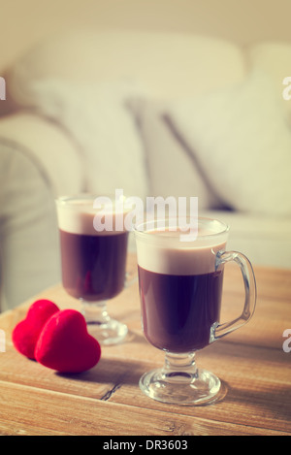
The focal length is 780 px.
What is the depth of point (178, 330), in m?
0.601
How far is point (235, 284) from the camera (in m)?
0.848
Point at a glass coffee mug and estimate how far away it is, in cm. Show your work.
Location: (185, 306)
Endpoints: (181, 403), (199, 218)
Size in pixels = sqrt((199 - 181)^2 + (403 - 218)^2) = 186 px
Physical size ≈ 14.3 cm
Distance from the camera = focal length * physical size / size in pixels = 780 * 14.3 / 186 = 60.0 cm
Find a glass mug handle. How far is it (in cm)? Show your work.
Location: (247, 290)
Endpoints: (232, 331), (241, 253)
Size in pixels = sqrt((241 - 232)^2 + (331 - 253)^2) = 79 px
Physical size ≈ 6.0 cm
Distance from the camera = focal length * physical size / size in pixels = 780 * 6.0 / 79 = 59.2 cm
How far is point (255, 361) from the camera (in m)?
0.650
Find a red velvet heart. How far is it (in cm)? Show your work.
Location: (67, 343)
Endpoints: (48, 320), (88, 369)
Size in pixels = sqrt((88 - 48)^2 + (369 - 320)^2) = 63 px
Physical size ≈ 4.9 cm
Distance from the camera = focal length * physical size / size in pixels = 780 * 4.9 / 63 = 60.7 cm
